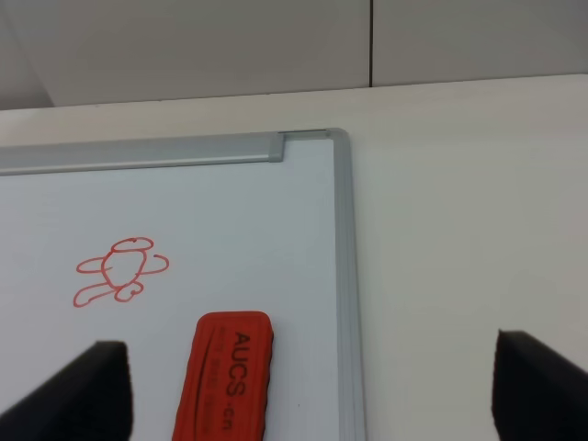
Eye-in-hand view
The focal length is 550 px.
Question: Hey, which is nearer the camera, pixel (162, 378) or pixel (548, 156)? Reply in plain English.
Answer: Pixel (162, 378) is in front.

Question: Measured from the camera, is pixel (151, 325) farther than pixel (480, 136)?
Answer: nope

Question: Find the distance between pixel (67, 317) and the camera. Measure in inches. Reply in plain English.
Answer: Roughly 18.6 inches.

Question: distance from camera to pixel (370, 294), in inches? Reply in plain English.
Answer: It's about 18.0 inches away.

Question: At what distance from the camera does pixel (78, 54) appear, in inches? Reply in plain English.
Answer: It's 26.7 inches away.

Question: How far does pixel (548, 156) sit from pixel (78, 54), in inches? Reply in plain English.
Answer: I'd say 21.5 inches.

